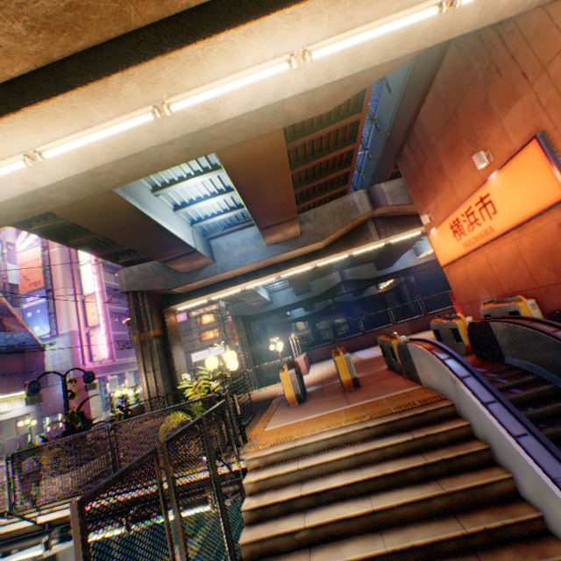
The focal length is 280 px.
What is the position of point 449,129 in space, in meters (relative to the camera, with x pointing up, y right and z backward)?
(5.15, 5.75, -9.56)

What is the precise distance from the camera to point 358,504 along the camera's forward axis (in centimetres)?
415

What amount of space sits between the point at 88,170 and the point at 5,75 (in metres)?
1.68

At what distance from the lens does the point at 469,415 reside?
4578mm

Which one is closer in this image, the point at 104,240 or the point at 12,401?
the point at 104,240

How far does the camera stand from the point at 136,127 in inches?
199

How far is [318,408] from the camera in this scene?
7273 mm

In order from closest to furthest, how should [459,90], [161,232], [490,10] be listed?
[490,10], [459,90], [161,232]

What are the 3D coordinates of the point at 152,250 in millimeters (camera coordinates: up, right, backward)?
(1409, -5984, -13070)

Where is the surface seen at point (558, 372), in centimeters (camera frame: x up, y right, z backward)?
(-164, 499, -503)

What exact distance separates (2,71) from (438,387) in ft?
29.8

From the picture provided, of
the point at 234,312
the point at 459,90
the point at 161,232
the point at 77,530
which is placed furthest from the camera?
the point at 234,312

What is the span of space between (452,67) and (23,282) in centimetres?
3661

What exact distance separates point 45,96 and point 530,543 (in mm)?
8780

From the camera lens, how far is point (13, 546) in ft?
20.7

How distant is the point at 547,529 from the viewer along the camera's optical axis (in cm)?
342

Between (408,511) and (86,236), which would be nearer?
(408,511)

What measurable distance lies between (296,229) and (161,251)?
23.3 feet

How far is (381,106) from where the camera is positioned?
13898mm

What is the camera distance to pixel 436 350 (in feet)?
18.6

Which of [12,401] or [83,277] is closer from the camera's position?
[12,401]

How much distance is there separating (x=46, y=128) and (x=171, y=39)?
99.1 inches

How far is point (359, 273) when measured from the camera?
37.5m
